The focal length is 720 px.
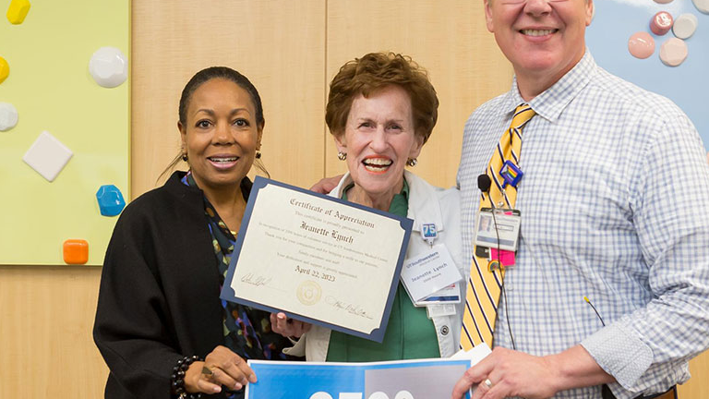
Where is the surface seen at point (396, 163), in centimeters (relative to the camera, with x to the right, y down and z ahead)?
(10, -8, 167)

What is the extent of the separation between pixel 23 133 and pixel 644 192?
2290 millimetres

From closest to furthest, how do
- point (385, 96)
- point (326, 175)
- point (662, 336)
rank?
1. point (662, 336)
2. point (385, 96)
3. point (326, 175)

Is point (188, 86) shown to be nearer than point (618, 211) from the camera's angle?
No

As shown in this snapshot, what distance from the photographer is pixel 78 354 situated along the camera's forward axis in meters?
2.85

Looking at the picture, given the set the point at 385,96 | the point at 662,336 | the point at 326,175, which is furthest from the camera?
the point at 326,175

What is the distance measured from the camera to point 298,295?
1.57 meters

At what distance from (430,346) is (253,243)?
0.47 metres

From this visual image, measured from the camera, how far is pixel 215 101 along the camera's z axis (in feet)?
5.93

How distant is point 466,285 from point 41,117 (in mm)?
1913

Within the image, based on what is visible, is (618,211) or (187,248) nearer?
(618,211)

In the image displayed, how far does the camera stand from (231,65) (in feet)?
9.33

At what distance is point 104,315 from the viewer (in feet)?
5.54

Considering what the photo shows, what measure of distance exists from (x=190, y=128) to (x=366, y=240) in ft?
1.86

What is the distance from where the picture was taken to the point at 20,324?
112 inches

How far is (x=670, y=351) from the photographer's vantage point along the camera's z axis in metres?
1.37

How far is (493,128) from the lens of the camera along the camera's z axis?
5.70 ft

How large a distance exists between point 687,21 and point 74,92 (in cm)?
238

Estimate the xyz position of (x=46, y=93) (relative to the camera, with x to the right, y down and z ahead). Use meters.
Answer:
(-1.17, -0.40, 2.75)

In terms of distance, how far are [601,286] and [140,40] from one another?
2.05 m

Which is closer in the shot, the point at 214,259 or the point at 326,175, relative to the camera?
the point at 214,259

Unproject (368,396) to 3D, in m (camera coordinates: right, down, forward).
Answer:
(0.03, 0.40, 1.46)

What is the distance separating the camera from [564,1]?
1.50m
